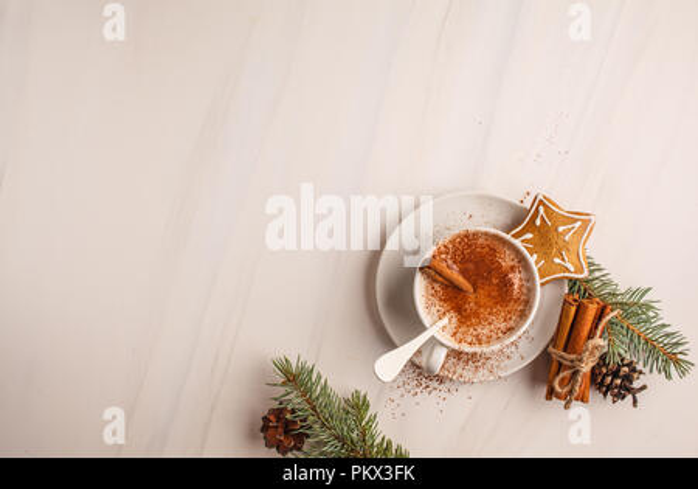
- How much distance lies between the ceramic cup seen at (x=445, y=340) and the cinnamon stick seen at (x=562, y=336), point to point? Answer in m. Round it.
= 0.10
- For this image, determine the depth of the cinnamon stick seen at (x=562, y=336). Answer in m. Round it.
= 0.64
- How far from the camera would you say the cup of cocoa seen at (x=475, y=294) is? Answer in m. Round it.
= 0.62
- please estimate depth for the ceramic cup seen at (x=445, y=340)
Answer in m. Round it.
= 0.61
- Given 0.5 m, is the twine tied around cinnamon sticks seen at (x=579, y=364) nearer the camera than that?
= no
